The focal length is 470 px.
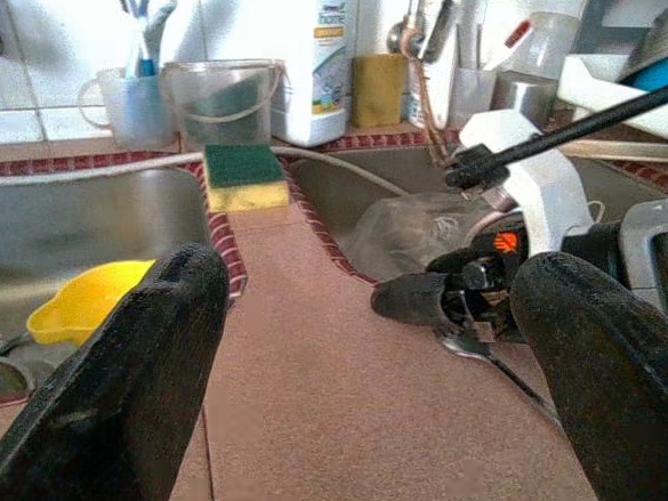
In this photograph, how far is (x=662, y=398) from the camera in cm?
6.1

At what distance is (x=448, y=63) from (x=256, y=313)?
449 mm

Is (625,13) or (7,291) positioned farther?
(625,13)

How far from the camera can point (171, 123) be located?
0.516 metres

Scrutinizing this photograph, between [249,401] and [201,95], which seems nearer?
[249,401]

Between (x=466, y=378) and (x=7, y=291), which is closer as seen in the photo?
(x=466, y=378)

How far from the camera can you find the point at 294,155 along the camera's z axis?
513 millimetres

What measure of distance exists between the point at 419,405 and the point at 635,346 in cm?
16.5

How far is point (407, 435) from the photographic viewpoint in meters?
0.207

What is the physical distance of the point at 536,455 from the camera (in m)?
0.200

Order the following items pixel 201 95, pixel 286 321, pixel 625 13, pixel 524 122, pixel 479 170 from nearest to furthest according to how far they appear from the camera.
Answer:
pixel 479 170
pixel 524 122
pixel 286 321
pixel 201 95
pixel 625 13

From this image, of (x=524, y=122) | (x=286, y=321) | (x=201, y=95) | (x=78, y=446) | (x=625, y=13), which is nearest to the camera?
(x=78, y=446)

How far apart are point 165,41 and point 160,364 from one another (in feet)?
1.794

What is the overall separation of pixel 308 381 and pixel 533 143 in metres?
0.151

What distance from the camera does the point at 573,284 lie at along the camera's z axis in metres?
0.085

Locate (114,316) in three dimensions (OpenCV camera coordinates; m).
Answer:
(-0.034, 0.010, 0.072)

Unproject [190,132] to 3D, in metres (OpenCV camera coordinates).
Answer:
(-0.149, -0.122, 0.474)

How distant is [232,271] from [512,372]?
0.188 m

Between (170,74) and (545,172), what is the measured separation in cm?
38.9

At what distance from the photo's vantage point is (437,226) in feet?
1.890

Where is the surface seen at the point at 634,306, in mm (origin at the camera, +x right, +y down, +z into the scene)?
(49, 9, 74)

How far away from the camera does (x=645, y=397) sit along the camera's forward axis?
0.063 metres

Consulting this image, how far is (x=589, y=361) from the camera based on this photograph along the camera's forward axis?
7.6cm
